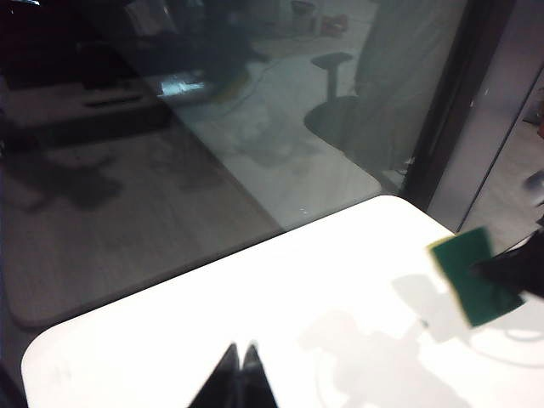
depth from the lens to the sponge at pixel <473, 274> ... 45.5 centimeters
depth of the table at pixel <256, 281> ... 61.5 centimeters
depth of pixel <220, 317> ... 55.6 centimeters
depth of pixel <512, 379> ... 52.5 centimeters
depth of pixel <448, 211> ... 99.4 centimeters
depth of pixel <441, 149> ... 86.0 centimeters
